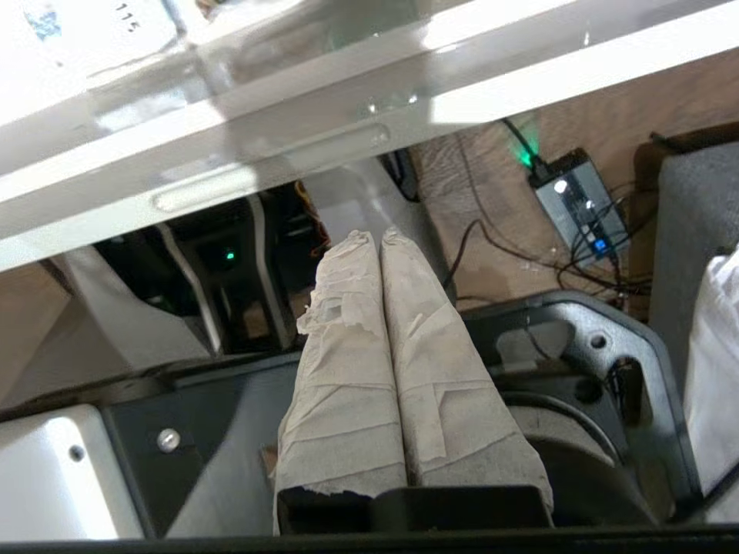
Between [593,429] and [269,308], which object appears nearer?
[593,429]

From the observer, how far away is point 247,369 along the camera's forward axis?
25.1cm

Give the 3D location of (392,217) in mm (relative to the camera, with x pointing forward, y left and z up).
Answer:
(650, -27, 78)

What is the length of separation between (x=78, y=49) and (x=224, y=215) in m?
0.33

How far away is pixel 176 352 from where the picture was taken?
80.4 centimetres

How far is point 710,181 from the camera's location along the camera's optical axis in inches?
27.27

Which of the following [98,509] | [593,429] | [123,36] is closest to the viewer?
[593,429]

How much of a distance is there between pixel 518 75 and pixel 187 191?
0.15 meters

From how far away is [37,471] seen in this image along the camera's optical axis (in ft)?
0.87

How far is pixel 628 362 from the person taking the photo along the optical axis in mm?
219

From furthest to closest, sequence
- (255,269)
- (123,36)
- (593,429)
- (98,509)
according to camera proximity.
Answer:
1. (255,269)
2. (123,36)
3. (98,509)
4. (593,429)

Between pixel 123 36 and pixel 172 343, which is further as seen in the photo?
pixel 172 343

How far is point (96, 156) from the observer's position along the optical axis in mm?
270

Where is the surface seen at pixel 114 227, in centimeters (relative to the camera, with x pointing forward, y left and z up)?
(23.9, 12.8, 2.5)

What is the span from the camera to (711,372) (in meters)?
0.69

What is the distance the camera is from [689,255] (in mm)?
732

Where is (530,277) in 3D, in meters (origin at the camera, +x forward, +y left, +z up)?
(1.052, -0.331, -0.001)

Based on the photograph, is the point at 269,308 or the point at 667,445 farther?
the point at 269,308

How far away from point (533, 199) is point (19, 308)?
42.62 inches

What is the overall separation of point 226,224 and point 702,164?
67.5 centimetres

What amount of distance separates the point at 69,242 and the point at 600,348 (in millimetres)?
259

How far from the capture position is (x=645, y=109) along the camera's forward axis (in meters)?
0.82

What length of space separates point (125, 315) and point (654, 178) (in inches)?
36.64
